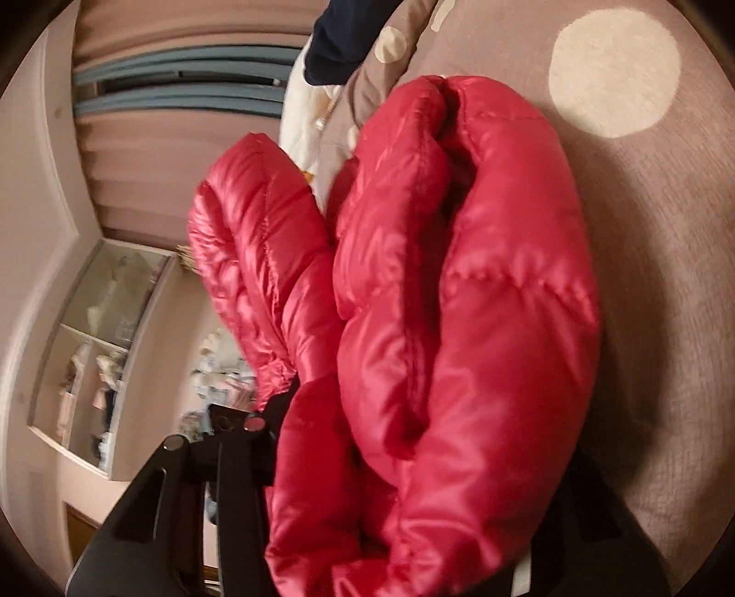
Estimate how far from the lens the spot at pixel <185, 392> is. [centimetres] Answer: Around 143.5 centimetres.
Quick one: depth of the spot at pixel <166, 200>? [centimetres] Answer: 140.9 centimetres, roughly.
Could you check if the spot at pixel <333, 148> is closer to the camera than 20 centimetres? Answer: Nope.
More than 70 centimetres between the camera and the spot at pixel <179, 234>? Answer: Yep.
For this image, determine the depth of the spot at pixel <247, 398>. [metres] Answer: About 1.081 metres.
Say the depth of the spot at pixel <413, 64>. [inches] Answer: Roughly 12.3 inches.
